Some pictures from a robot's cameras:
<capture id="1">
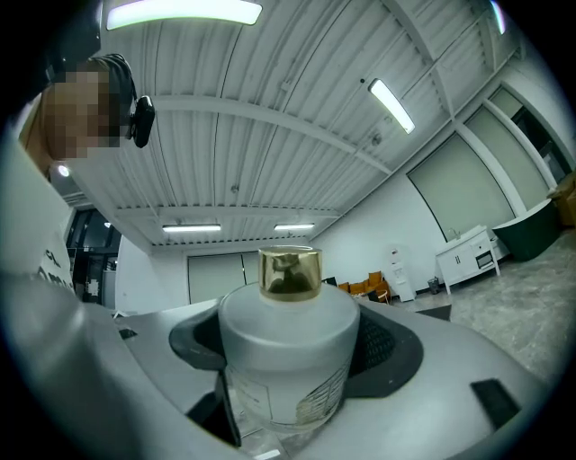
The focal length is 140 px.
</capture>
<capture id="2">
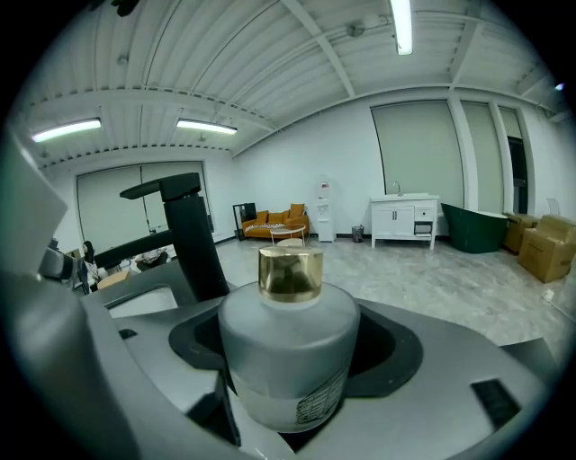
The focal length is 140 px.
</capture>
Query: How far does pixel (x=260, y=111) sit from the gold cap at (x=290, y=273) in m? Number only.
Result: 3.46
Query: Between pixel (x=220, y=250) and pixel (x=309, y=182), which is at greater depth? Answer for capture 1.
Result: pixel (x=220, y=250)
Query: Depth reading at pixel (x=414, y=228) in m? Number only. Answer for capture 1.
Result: 2.40
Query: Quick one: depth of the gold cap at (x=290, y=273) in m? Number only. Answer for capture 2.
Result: 0.07
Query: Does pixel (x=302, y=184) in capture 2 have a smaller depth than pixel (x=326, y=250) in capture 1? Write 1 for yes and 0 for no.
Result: 1
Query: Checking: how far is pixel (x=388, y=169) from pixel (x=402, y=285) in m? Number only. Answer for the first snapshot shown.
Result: 2.59
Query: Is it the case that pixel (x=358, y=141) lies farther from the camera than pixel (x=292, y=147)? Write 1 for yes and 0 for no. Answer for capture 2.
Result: 0
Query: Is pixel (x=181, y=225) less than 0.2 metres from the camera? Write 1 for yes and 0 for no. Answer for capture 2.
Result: 1
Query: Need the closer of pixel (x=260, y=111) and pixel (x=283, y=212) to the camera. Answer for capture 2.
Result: pixel (x=260, y=111)
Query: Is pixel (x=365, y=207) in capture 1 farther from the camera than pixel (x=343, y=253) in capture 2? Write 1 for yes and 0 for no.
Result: 1
